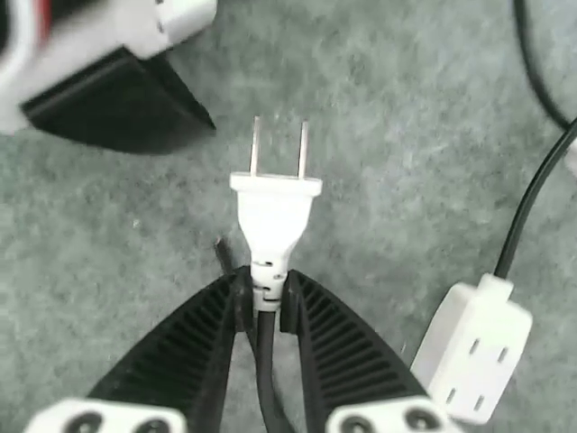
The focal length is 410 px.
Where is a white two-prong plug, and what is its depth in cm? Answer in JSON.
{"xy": [275, 202], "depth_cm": 11.3}
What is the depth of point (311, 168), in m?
0.157
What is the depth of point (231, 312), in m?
0.110
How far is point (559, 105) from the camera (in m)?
0.158
